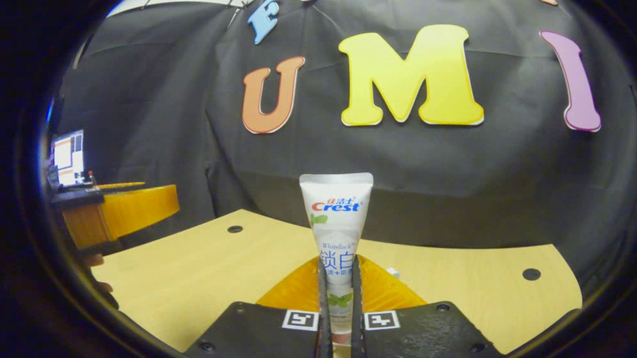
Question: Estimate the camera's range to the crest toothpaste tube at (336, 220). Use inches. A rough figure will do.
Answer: 4 inches.

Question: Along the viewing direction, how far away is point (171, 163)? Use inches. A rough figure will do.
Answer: 28 inches.

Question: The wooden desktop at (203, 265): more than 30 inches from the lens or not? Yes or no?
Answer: No.

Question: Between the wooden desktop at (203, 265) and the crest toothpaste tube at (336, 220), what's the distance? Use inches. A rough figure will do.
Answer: 20 inches.

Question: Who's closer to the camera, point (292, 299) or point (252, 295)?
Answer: Point (292, 299).

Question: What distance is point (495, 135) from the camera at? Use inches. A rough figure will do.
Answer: 12 inches.

